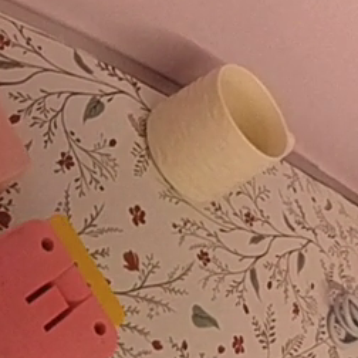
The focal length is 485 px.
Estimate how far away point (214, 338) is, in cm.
38.9
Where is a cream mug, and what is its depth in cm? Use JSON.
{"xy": [221, 135], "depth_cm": 35.9}
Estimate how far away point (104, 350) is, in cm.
19.1
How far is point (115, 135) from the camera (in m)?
0.391
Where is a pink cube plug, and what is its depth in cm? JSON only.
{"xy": [29, 313], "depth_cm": 17.4}
